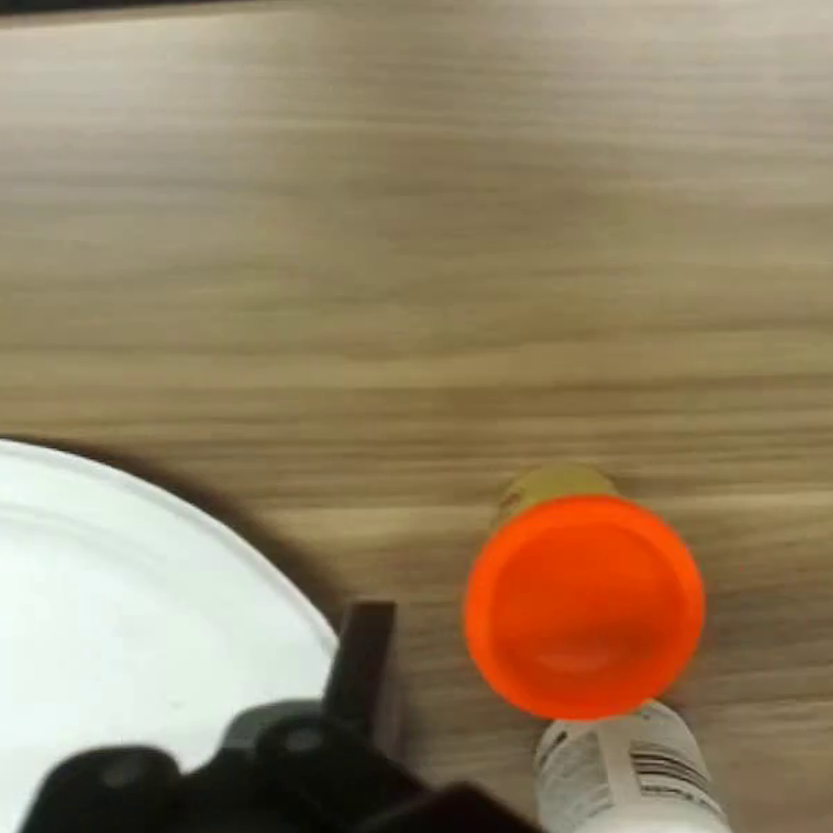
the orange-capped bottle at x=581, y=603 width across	52 mm
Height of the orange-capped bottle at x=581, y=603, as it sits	56 mm
